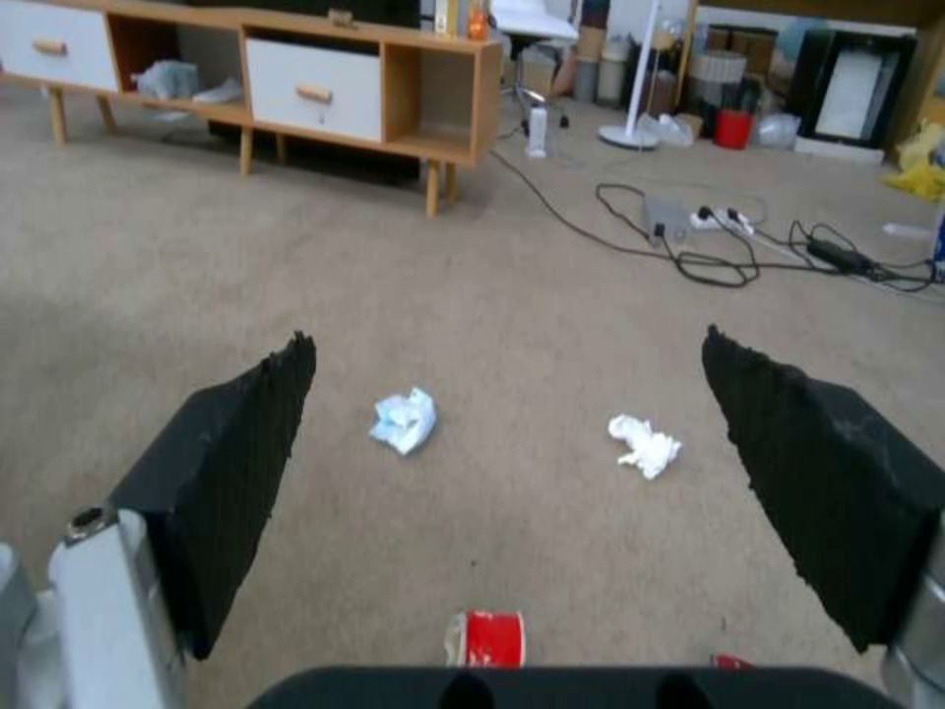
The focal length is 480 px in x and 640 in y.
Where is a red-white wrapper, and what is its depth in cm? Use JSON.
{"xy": [485, 639], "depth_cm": 50.1}
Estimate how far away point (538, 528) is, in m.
0.659
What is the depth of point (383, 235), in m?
1.367
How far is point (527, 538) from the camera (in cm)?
64.4
